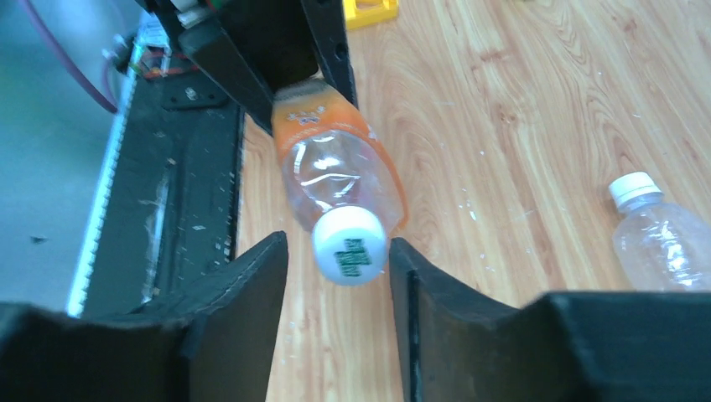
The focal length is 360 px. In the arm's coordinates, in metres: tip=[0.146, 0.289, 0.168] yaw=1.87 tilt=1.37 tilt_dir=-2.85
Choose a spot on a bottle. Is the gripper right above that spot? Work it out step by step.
Bottle: at (341, 179)
Going straight down, the gripper lands at: (337, 242)
Gap right in the image ≈ 0.001 m
Gap up in the image ≈ 0.031 m
Image right, in the arm's axes = (cos(yaw), sin(yaw)) = (cos(1.87), sin(1.87)) = (-0.295, 0.956)
Image up, in the arm's axes = (-sin(yaw), cos(yaw)) = (-0.956, -0.295)
Move = gap right · image right + gap up · image up = 0.001 · (-0.295, 0.956) + 0.031 · (-0.956, -0.295) = (-0.030, -0.008) m
New position = tip + move = (0.146, 0.289) + (-0.030, -0.008) = (0.116, 0.281) m
Length of the move = √((-0.030)² + (-0.008)²) = 0.031 m
Lined up (within 0.02 m)? 0.031 ≥ 0.02, so no
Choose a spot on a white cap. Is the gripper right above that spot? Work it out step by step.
White cap: at (349, 236)
Going straight down, the gripper lands at: (337, 242)
Gap right in the image ≈ 0.005 m
Gap up in the image ≈ -0.001 m
Image right, in the arm's axes = (cos(yaw), sin(yaw)) = (cos(1.87), sin(1.87)) = (-0.295, 0.956)
Image up, in the arm's axes = (-sin(yaw), cos(yaw)) = (-0.956, -0.295)
Move = gap right · image right + gap up · image up = 0.005 · (-0.295, 0.956) + (-0.001) · (-0.956, -0.295) = (-0.001, 0.005) m
New position = tip + move = (0.146, 0.289) + (-0.001, 0.005) = (0.145, 0.294) m
Length of the move = √((-0.001)² + 0.005²) = 0.005 m
Lined up (within 0.02 m)? 0.005 < 0.02, so yes
